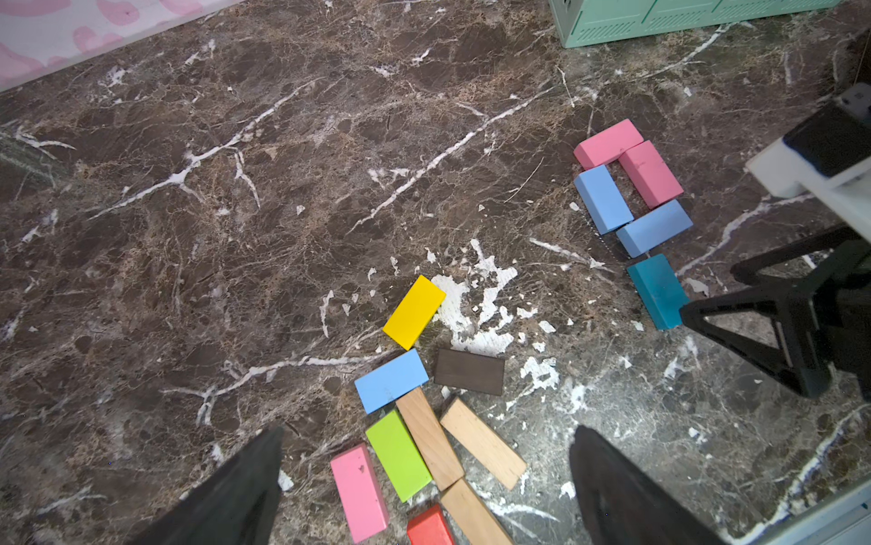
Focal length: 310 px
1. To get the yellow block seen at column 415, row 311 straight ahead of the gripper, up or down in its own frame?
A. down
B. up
A
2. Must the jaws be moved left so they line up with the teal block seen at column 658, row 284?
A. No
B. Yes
A
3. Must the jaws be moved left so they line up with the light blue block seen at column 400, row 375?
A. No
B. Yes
B
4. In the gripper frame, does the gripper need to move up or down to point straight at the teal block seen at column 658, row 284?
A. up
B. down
B
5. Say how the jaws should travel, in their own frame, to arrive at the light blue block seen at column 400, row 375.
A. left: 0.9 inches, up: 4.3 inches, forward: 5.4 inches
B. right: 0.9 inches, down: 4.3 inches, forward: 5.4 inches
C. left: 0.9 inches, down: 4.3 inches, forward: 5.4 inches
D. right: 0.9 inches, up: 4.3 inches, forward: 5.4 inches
C
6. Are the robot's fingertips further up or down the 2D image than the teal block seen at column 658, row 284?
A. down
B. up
A
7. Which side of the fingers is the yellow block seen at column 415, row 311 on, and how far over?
left: 0.4 inches
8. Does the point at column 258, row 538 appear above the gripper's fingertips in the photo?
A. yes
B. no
B
